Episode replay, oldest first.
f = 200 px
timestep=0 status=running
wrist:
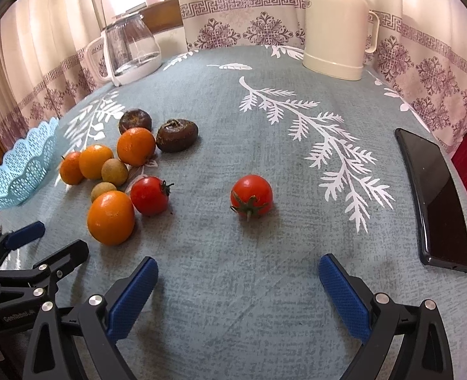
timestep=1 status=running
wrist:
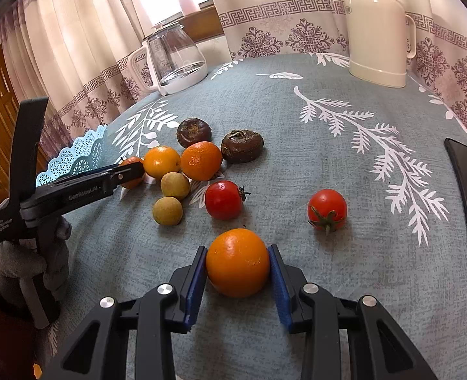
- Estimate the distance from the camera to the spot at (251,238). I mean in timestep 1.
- 0.108 m
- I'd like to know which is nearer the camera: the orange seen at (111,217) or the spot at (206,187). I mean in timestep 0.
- The orange seen at (111,217)
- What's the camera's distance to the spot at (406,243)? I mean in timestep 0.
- 0.100 m
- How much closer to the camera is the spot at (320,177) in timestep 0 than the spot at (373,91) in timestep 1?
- 0.080 m
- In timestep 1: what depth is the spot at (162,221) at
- 0.157 m
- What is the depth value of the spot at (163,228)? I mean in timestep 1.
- 0.165 m
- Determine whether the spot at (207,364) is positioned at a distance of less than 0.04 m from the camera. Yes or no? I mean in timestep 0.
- No
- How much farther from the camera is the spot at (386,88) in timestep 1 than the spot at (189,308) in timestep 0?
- 0.134 m
